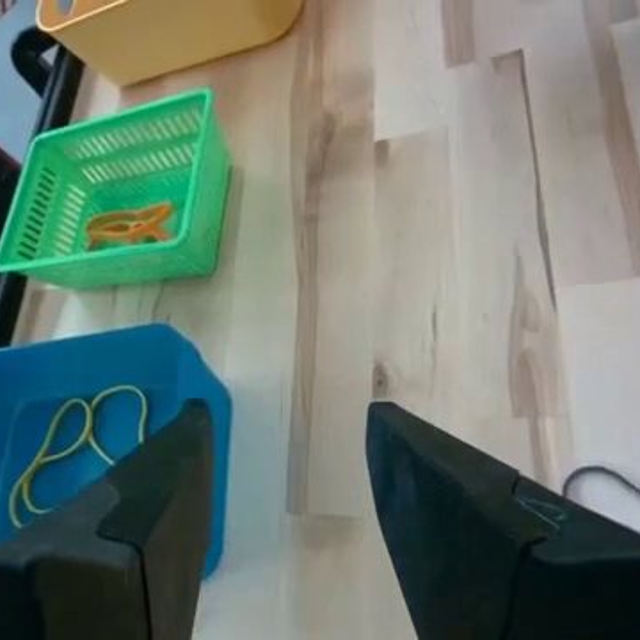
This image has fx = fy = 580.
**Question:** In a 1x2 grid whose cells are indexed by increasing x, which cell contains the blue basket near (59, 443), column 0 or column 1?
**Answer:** Column 0

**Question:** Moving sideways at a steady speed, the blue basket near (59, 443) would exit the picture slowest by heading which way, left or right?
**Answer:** Right

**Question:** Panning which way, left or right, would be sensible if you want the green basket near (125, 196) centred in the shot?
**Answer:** Left

